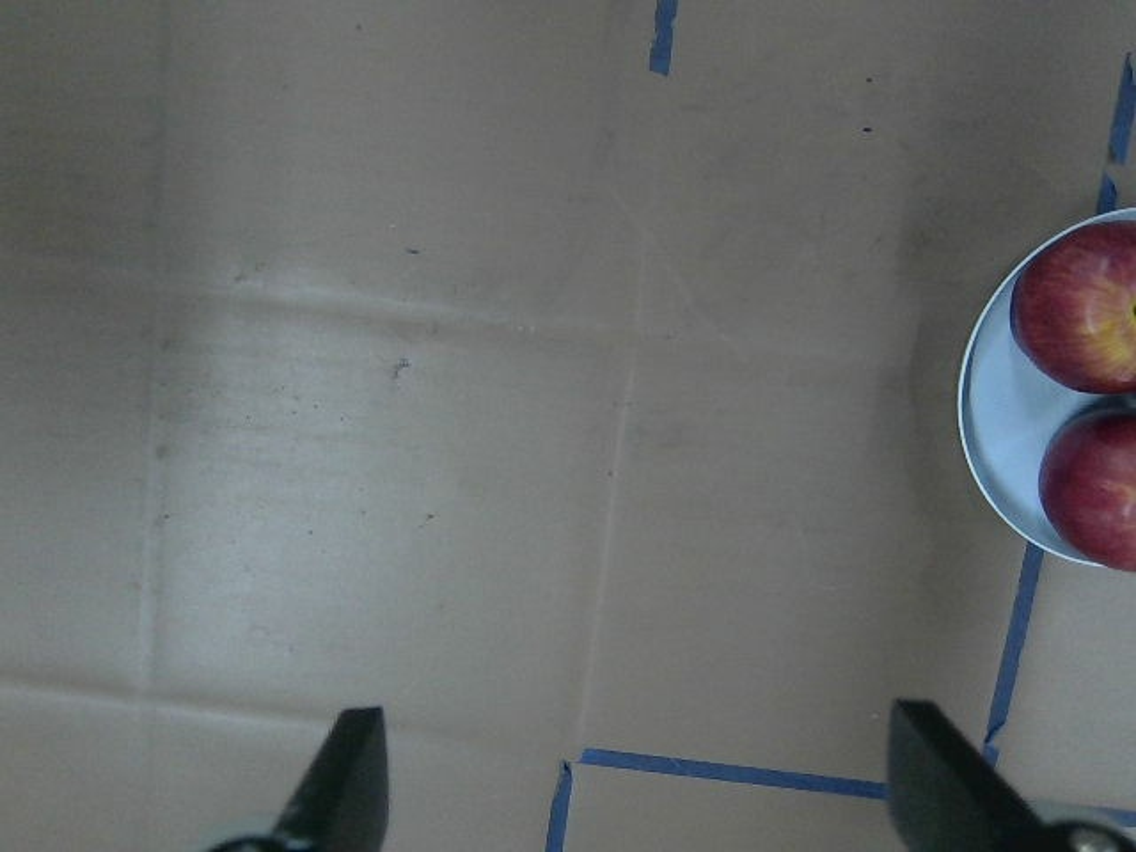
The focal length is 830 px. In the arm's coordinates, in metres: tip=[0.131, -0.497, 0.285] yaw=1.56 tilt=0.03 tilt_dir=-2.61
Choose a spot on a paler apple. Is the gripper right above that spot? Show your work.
Paler apple: at (1074, 293)
Spot straight below the gripper: (604, 488)
Offset right in the image: about 0.204 m
Offset up in the image: about 0.094 m
Image right, in the arm's axes = (cos(yaw), sin(yaw)) = (cos(1.56), sin(1.56)) = (0.011, 1.000)
Image up, in the arm's axes = (-sin(yaw), cos(yaw)) = (-1.000, 0.011)
Move = offset right * image right + offset up * image up = 0.204 * (0.011, 1.000) + 0.094 * (-1.000, 0.011) = (-0.092, 0.205) m
Target = tip + move = (0.131, -0.497) + (-0.092, 0.205) = (0.039, -0.292) m
Length of the move = sqrt((-0.092)^2 + 0.205^2) = 0.225 m
Lined up (within 0.02 m)? 0.225 >= 0.02, so no
